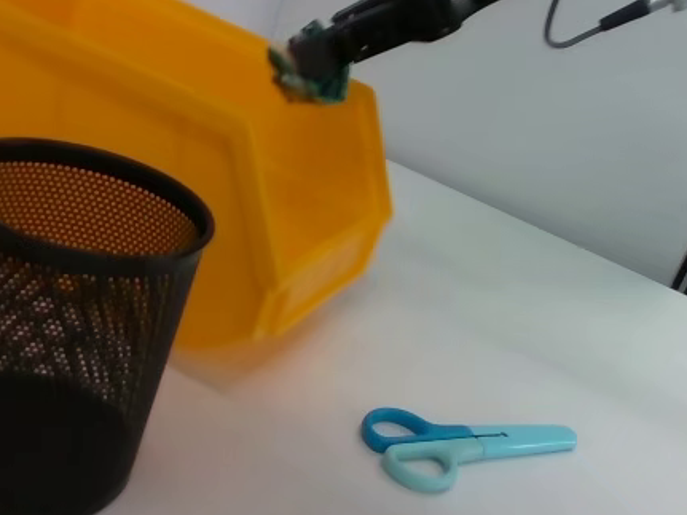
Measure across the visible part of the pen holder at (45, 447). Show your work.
Physical span ~ 12.6 cm
Edges: (89, 149), (89, 514)
Span in the image = 514 - 149 = 365 px
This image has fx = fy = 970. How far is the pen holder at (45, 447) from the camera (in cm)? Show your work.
Depth = focal length * physical span / span in the image = 970 * 12.6 / 365 = 33.5 cm
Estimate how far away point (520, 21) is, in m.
0.789
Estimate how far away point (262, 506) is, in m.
0.368
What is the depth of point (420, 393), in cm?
49.0
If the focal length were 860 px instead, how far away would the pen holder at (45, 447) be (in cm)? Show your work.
Depth = focal length * physical span / span in the image = 860 * 12.6 / 365 = 29.7 cm
